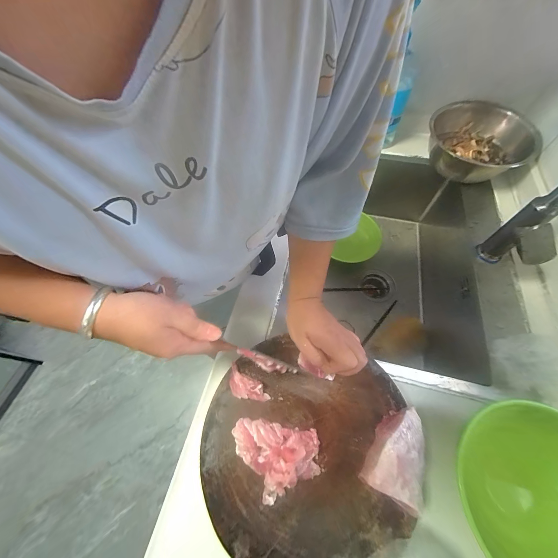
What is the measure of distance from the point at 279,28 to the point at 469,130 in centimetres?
75.6

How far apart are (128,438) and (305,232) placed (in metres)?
1.248

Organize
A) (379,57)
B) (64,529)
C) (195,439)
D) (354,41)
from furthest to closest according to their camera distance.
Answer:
(64,529) > (195,439) > (379,57) > (354,41)

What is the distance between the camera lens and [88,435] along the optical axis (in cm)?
104.6

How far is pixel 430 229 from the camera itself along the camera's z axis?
2.494 feet

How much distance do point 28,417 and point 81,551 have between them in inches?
23.82

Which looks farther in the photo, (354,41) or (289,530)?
(289,530)

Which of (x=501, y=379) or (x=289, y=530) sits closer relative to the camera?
(x=289, y=530)

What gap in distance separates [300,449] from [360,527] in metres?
0.103

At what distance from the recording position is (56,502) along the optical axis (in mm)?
964

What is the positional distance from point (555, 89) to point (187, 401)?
1561 mm

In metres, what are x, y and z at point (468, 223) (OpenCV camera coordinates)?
(0.431, -0.127, 0.552)

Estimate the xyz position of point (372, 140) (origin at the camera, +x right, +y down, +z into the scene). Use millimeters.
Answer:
(101, -149, 261)

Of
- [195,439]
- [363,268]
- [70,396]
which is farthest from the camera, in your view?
[70,396]

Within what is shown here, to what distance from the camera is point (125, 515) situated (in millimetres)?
947

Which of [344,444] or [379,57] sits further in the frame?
[344,444]

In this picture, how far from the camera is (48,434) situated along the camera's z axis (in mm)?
1030

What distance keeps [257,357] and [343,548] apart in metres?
0.228

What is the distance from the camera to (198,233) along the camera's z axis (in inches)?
9.89

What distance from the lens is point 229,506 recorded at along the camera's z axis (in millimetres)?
295

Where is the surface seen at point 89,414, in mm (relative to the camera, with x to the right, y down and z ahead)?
(-848, 606, 1086)

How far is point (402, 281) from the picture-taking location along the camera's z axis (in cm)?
71.3

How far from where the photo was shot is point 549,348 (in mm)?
386
